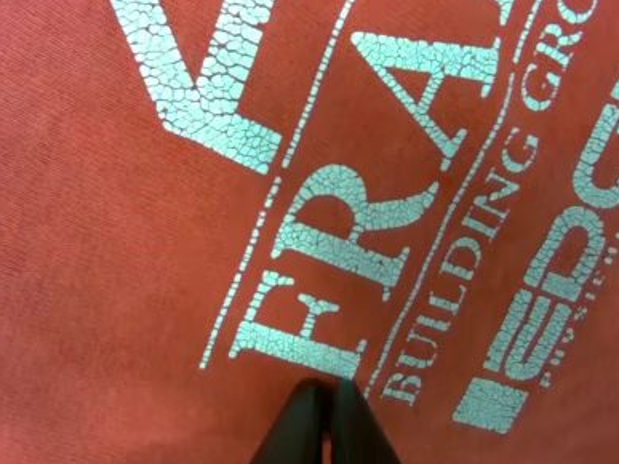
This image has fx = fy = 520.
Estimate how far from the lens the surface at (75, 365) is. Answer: Roughly 86 millimeters
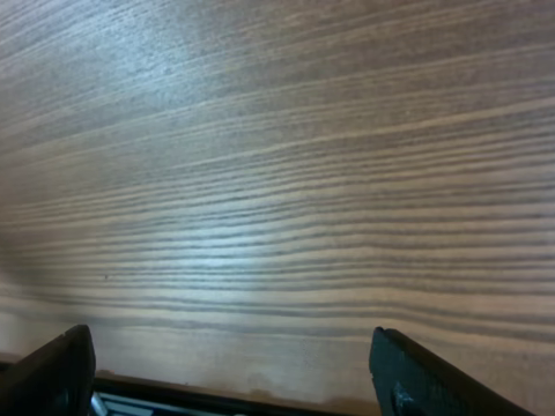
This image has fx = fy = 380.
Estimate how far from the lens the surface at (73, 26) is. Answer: Roughly 224 millimeters
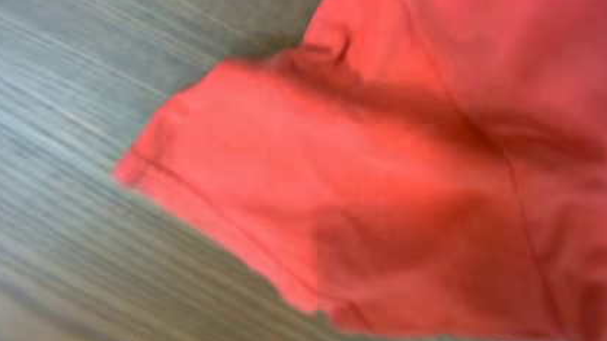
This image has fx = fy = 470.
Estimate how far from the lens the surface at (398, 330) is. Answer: Roughly 235 millimeters
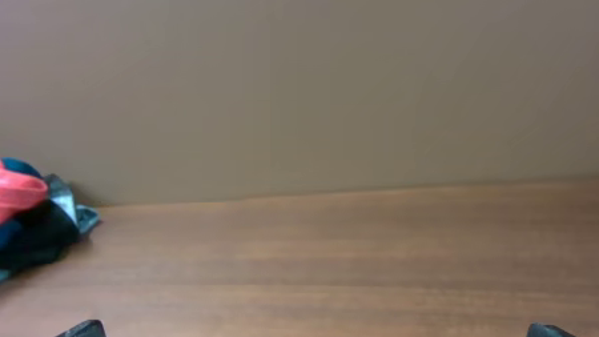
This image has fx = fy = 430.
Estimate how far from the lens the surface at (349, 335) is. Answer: Roughly 370 millimeters
